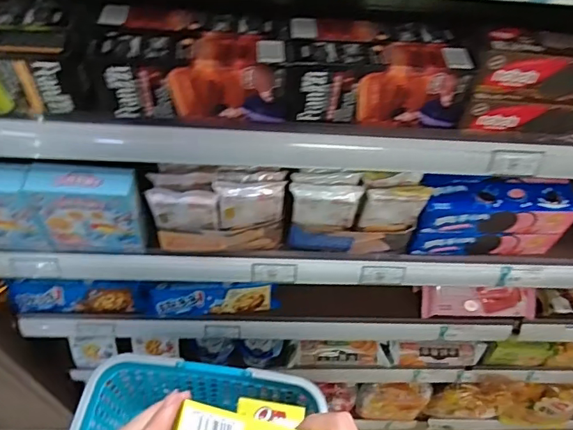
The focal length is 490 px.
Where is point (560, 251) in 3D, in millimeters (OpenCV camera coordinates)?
(423, 56, 760)

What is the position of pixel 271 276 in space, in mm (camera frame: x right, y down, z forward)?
(-21, 88, 699)

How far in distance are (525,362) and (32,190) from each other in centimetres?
101.0

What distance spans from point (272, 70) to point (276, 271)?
0.298 meters

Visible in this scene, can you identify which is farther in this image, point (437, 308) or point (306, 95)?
point (437, 308)

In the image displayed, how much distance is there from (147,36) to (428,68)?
0.294 meters

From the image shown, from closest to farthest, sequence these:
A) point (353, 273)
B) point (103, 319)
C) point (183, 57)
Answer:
point (183, 57), point (353, 273), point (103, 319)

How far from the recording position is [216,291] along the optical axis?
2.721 ft

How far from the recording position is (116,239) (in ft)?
2.149

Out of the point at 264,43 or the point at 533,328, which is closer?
the point at 264,43

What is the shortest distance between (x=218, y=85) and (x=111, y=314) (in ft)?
1.633

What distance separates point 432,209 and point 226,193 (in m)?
0.265

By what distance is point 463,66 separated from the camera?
521mm

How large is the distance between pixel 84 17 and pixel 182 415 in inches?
16.83

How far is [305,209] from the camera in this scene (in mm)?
629

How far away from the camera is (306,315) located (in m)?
0.888

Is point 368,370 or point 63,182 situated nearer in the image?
point 63,182

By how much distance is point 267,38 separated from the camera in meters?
0.527

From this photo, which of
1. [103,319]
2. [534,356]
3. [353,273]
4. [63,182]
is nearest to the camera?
[63,182]

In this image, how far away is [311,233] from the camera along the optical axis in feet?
2.205

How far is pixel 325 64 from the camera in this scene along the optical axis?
20.06 inches

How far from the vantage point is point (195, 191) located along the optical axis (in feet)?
1.981

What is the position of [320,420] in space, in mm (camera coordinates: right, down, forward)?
(21, 130, 310)
